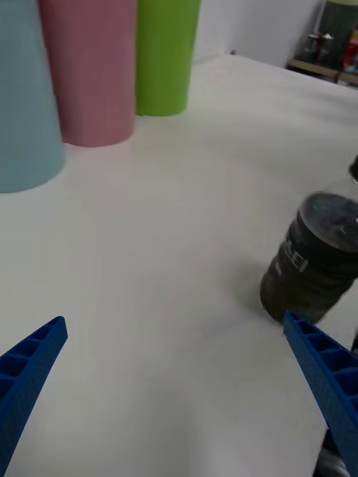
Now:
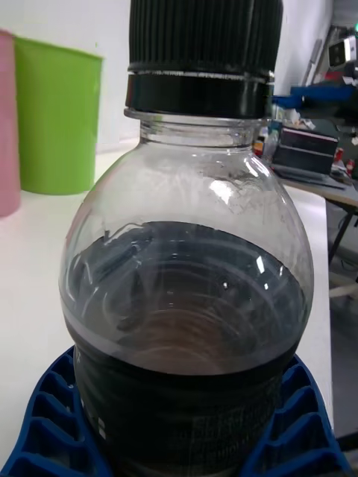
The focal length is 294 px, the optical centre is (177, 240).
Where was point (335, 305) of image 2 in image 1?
out of view
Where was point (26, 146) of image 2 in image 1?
[136, 72]
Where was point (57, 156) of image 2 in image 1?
[160, 80]
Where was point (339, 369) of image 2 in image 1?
out of view
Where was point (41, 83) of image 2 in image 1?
[150, 12]
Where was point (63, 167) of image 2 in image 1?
[164, 90]
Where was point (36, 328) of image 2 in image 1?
[172, 219]
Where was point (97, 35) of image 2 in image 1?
out of view
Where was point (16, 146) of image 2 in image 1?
[133, 77]
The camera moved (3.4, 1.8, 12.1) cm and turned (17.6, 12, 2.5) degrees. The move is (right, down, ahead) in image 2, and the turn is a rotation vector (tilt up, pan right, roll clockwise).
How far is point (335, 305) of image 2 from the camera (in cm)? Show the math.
In image 1: out of view, so can't triangulate
Estimated depth ≈ 200.0 cm
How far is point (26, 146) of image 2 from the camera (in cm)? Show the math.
In image 1: (136, 72)
Lens distortion: small
Without the rotation = (136, 72) rotated by (-17.6, -12, -2.5) degrees = (74, 175)
Disparity in x = 74 − 26 = 48 px
Pixels from centre = 74 − 177 = -103 px
Depth = (focal length × move right − pixels from centre × move ahead) ÷ disparity = (294 × 3.4 − (-103) × 12.1) ÷ 48 = (999.6 − (-1246.3)) ÷ 48 = 2245.9 ÷ 48 = 46.8 cm
